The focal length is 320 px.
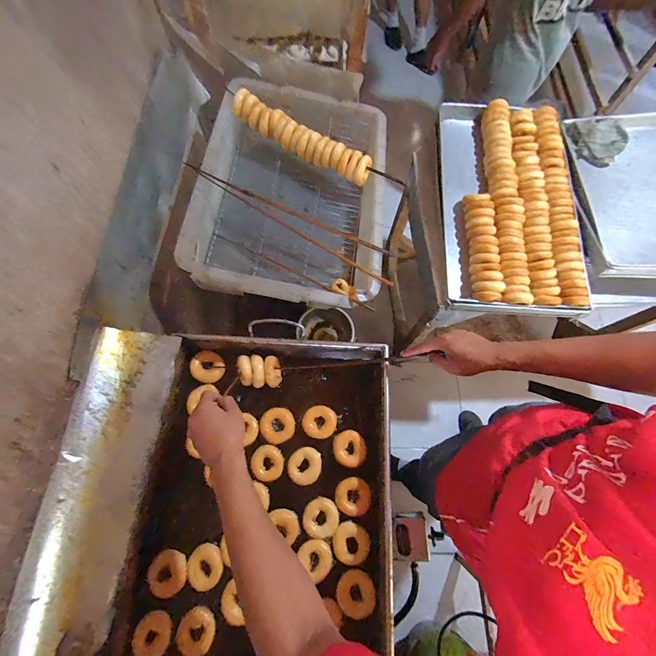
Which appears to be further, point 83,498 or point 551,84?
point 551,84

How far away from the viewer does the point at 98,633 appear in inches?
20.82

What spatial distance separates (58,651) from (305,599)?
1.461 feet

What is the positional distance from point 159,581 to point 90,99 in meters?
0.92

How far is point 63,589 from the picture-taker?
1.680 feet

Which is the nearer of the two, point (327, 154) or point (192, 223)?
point (192, 223)

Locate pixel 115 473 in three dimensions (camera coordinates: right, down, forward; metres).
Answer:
(-0.396, 0.271, 0.594)

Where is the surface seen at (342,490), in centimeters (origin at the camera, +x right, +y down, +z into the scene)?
(3.1, 34.0, 66.6)

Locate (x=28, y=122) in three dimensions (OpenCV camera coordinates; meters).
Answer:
(-0.456, -0.314, 0.484)

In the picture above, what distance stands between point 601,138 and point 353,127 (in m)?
0.74

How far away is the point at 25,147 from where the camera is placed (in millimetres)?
476

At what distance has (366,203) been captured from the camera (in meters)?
0.93

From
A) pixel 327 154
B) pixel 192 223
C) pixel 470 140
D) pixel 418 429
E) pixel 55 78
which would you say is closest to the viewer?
pixel 55 78

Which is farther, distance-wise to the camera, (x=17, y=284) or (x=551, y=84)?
(x=551, y=84)

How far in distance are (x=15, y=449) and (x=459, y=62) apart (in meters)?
2.45

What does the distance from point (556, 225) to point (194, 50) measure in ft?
3.72

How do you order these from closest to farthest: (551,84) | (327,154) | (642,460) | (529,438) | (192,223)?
(642,460) < (529,438) < (192,223) < (327,154) < (551,84)

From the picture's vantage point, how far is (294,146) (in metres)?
0.91

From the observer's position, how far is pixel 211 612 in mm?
598

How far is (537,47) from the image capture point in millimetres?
1116

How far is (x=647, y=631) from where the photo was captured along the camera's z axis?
6.47 inches

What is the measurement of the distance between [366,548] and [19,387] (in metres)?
0.65

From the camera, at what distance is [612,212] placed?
35.37 inches
